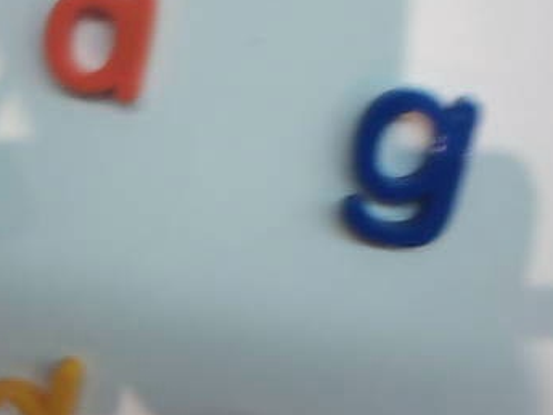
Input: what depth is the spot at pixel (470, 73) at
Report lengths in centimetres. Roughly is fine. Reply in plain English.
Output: Estimated at 15 centimetres.
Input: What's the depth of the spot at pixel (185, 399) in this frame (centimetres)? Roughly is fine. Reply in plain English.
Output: I'd estimate 17 centimetres.
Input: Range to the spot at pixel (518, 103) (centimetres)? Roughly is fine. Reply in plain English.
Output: 15 centimetres.
